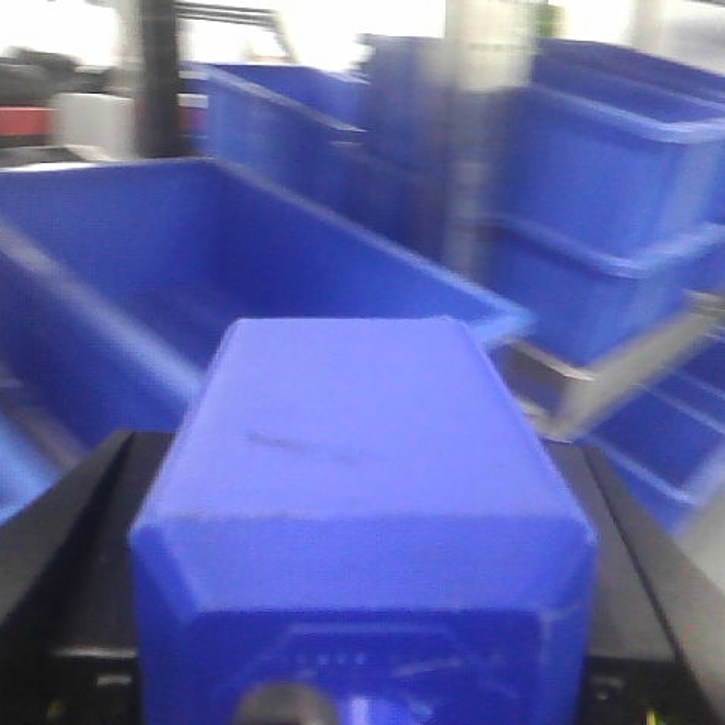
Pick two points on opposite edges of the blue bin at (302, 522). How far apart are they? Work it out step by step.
Physical size: about 4.3 cm
Endpoints: (136, 522), (586, 522)
Apparent size = 586 - 136 = 450 px
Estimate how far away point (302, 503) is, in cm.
7.3
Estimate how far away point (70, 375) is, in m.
0.604
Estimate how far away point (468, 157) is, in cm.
79.3
